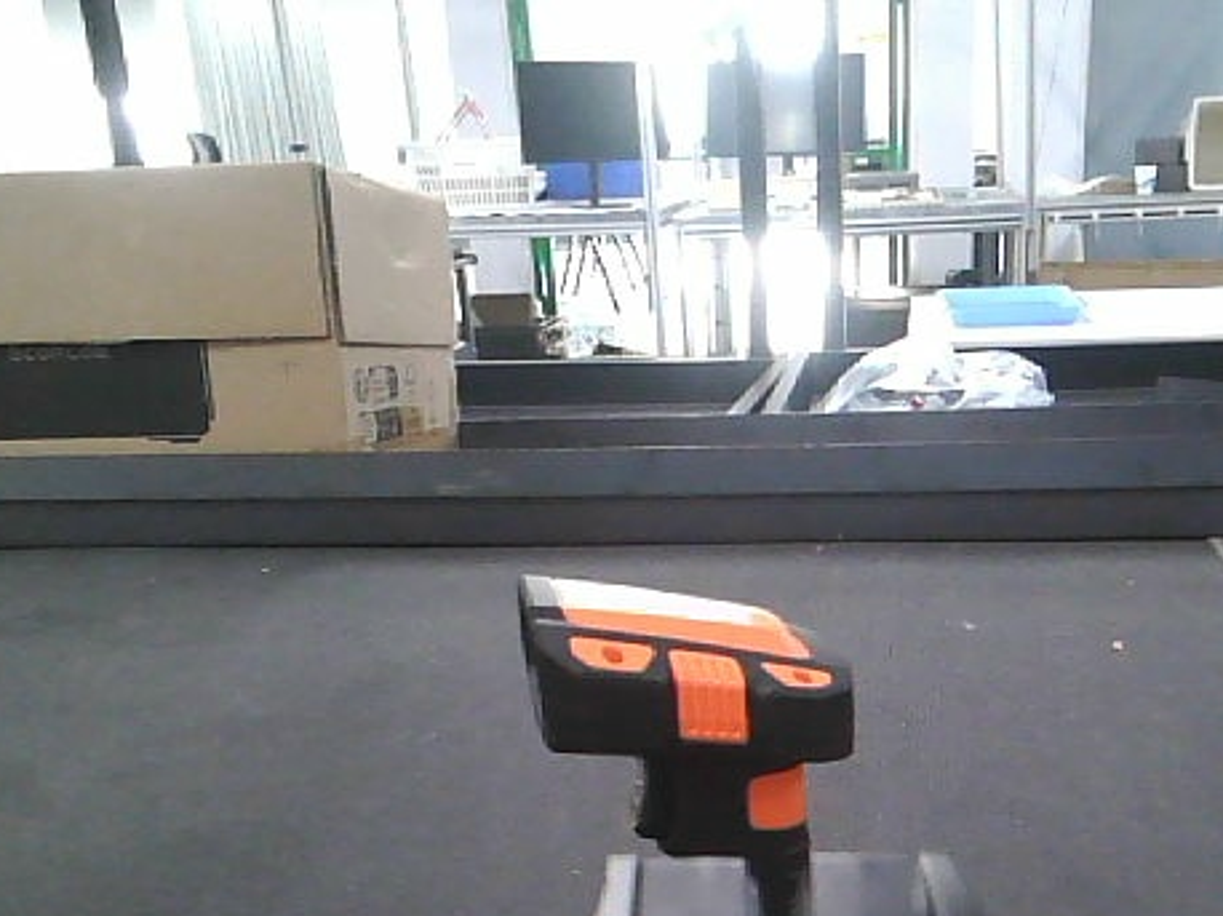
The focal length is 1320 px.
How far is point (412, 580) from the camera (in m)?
0.99
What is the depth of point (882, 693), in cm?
75.0
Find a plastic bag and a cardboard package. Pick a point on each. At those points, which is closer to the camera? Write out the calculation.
Plastic bag: pixel (914, 372), depth ≈ 175.3 cm
Cardboard package: pixel (214, 308), depth ≈ 105.2 cm
Comparison: 105.2 < 175.3
Answer: cardboard package
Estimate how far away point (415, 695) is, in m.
0.79
